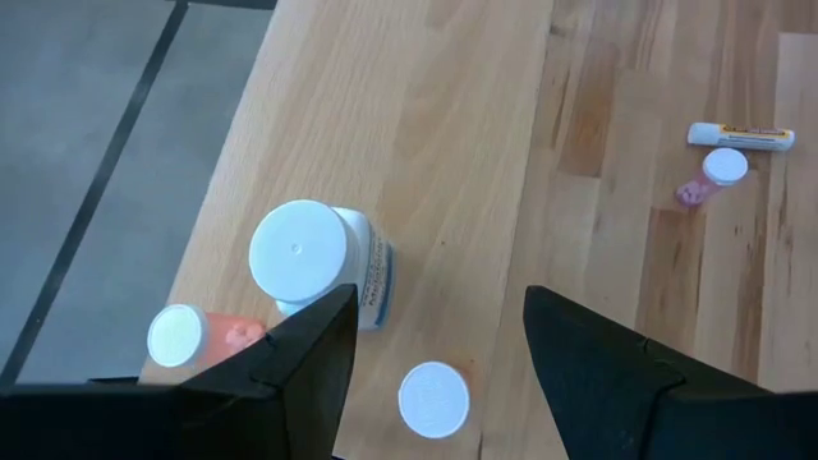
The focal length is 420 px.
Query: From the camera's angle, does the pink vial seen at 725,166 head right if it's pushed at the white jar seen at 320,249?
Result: no
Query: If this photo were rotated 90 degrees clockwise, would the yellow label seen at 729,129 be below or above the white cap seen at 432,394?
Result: below
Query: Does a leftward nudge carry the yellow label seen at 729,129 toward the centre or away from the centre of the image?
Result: toward the centre
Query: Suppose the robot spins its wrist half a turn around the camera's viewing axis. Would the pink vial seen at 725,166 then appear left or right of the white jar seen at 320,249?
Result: left
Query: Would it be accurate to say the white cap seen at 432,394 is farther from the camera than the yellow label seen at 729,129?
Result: no
